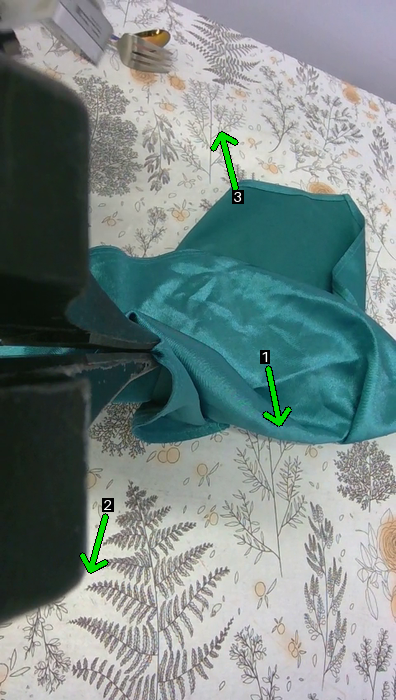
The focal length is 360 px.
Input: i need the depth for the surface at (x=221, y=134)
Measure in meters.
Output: The camera is 0.393 meters from the surface at (x=221, y=134).
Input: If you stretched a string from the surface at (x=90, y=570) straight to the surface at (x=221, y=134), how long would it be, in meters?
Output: I get 0.426 meters.
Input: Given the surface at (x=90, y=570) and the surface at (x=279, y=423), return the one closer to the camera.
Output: Should be the surface at (x=90, y=570).
